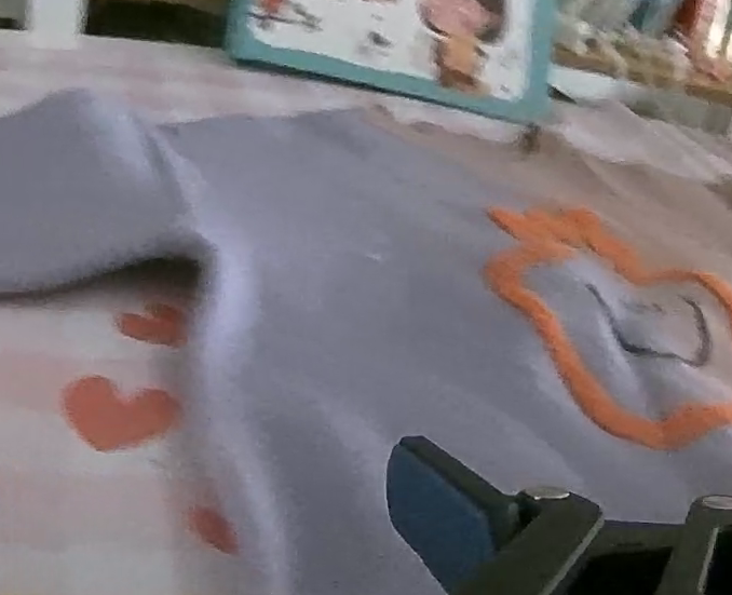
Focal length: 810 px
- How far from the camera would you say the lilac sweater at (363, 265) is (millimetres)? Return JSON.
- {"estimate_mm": 321}
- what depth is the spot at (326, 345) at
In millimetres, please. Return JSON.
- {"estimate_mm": 272}
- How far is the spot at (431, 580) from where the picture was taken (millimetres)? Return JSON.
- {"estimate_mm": 191}
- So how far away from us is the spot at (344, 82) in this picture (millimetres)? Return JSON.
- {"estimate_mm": 568}
